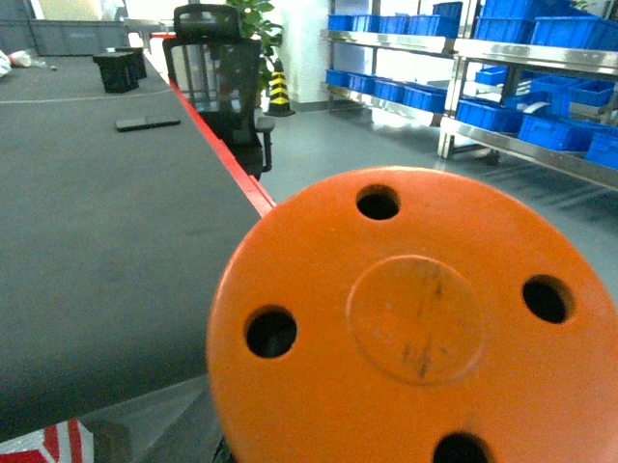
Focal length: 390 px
more distant of the spot at pixel [352, 273] / the spot at pixel [75, 257]	the spot at pixel [75, 257]
proximity winner the spot at pixel [155, 157] vs the round orange cap near [414, 327]	the round orange cap near [414, 327]
further back: the spot at pixel [207, 157] or the spot at pixel [279, 395]	the spot at pixel [207, 157]
the spot at pixel [306, 275] distance from viewpoint	3.0 inches
distance between the round orange cap near [414, 327] and the spot at pixel [155, 157]	36.0 inches
